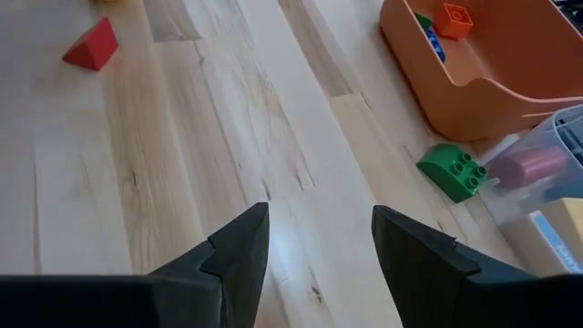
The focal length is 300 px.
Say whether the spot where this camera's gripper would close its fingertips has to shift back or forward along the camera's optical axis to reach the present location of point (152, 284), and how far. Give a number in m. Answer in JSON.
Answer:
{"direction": "back", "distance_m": 0.072}

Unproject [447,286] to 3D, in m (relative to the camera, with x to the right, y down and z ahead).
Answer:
(0.032, 0.025, 0.061)

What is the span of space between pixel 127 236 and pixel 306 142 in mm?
143

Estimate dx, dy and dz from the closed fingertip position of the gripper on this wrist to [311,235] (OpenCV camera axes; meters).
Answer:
(0.002, 0.031, 0.099)

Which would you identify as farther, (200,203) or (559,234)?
(559,234)

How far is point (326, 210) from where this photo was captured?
0.720ft

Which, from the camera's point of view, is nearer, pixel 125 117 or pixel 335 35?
pixel 125 117

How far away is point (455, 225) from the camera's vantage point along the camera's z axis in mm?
240

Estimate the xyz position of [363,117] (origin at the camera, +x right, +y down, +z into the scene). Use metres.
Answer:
(0.064, -0.044, 0.270)

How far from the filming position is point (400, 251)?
82 mm

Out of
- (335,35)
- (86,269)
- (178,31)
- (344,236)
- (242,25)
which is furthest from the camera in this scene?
(335,35)

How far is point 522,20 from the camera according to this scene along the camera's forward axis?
1.006 feet

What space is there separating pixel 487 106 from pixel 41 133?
0.320 meters

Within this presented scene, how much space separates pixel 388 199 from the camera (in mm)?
236

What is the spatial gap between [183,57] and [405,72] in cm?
21.4

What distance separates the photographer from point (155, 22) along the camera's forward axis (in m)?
0.263

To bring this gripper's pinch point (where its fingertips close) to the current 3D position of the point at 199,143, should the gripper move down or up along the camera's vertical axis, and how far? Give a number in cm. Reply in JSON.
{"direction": "up", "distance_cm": 3.5}

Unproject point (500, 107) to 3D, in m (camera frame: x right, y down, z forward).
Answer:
(0.155, -0.044, 0.220)

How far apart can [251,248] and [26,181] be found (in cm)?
18.4

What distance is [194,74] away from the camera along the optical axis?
0.247 m

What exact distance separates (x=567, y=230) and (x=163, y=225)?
0.292 metres

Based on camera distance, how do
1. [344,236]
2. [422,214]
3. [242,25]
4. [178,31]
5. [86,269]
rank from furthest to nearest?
1. [242,25]
2. [178,31]
3. [422,214]
4. [344,236]
5. [86,269]

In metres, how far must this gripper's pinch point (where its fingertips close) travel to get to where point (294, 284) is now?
0.101

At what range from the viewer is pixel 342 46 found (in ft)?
1.008

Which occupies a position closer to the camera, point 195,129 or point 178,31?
point 195,129

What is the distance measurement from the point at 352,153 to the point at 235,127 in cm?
9.9

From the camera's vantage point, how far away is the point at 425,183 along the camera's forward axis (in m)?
0.252
